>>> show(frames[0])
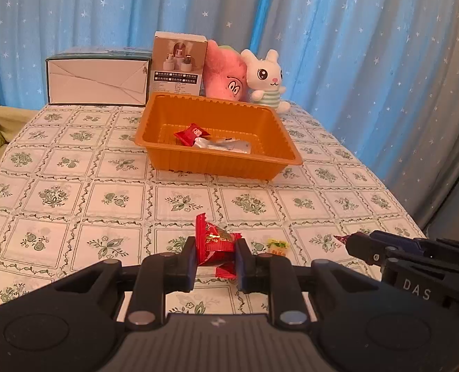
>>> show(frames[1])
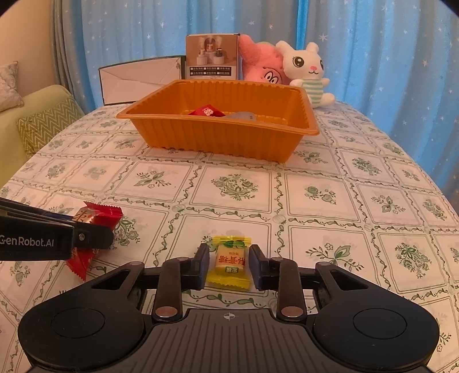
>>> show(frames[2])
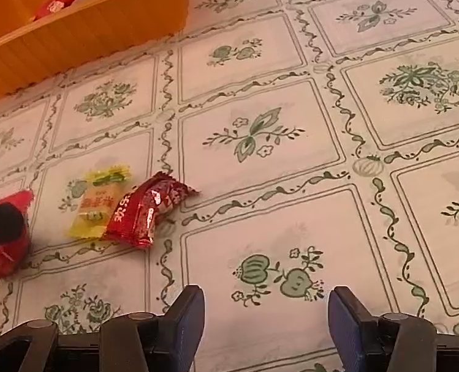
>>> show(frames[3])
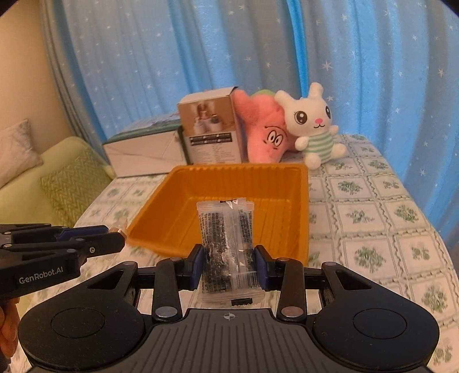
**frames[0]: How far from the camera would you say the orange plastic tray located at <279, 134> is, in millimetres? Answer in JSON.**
{"result_mm": 500}

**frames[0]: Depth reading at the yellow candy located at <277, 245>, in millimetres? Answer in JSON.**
{"result_mm": 343}

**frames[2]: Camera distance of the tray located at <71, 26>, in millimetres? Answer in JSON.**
{"result_mm": 329}

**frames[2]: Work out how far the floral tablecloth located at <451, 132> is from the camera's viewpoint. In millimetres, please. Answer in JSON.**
{"result_mm": 203}

